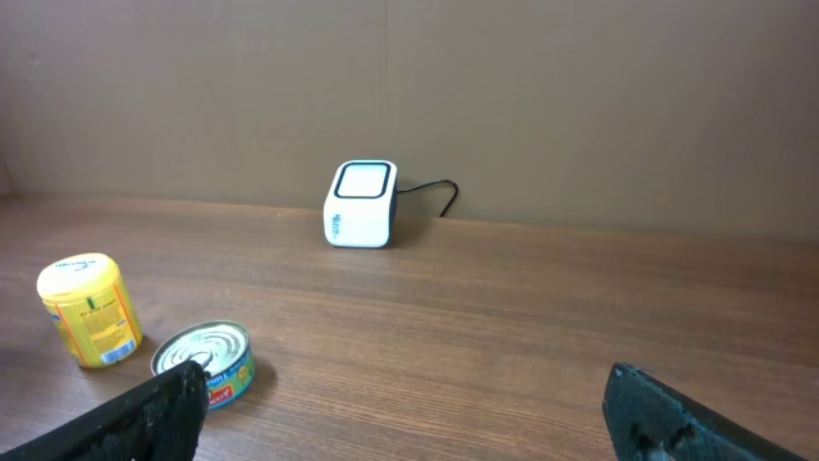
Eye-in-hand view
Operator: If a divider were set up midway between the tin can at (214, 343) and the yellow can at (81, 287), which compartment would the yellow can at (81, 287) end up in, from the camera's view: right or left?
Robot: left
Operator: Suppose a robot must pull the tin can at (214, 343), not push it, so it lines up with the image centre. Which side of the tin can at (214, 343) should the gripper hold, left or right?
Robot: right
